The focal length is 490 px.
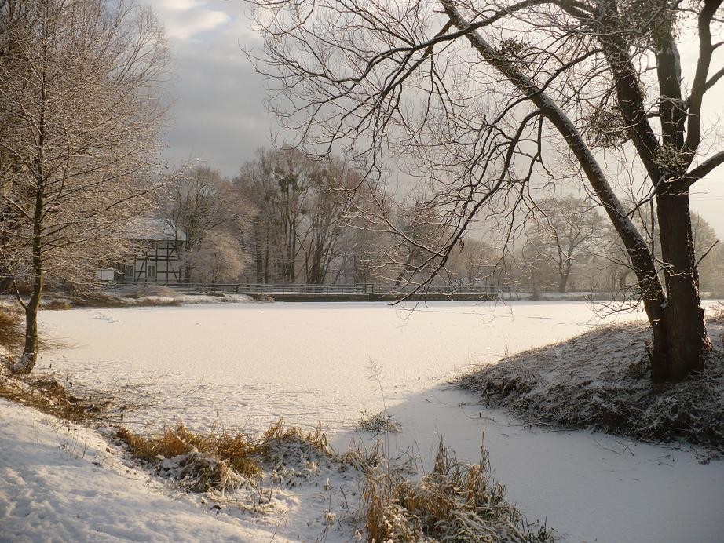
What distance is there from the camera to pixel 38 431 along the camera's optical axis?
12.0 ft

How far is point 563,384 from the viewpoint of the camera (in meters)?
6.18

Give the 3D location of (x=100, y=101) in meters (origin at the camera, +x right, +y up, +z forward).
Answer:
(-4.42, 2.88, 8.25)

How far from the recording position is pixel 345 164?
6.23 metres

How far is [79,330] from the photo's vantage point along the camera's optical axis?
12406 millimetres

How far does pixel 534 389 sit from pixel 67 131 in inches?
291

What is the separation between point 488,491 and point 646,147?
417 centimetres

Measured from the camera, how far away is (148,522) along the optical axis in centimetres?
252

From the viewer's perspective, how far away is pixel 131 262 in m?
10.0

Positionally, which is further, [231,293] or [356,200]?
[231,293]

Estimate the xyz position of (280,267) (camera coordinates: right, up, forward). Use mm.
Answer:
(-7057, 375, 42281)

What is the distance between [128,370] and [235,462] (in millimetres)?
4712

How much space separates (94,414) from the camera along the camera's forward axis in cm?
522

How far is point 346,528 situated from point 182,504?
3.47ft

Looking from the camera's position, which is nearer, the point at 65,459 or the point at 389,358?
the point at 65,459

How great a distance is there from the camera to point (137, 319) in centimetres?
1576

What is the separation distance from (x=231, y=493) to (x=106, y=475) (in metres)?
0.85

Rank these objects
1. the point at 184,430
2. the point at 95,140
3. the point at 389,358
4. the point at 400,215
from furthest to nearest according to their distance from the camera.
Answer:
the point at 389,358 > the point at 95,140 > the point at 400,215 > the point at 184,430

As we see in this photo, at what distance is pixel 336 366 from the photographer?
8.84 metres

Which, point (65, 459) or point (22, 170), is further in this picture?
point (22, 170)

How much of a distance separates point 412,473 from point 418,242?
306 cm

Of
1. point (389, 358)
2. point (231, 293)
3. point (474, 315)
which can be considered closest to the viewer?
point (389, 358)

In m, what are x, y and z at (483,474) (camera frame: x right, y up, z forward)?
(1.01, -1.70, 4.07)
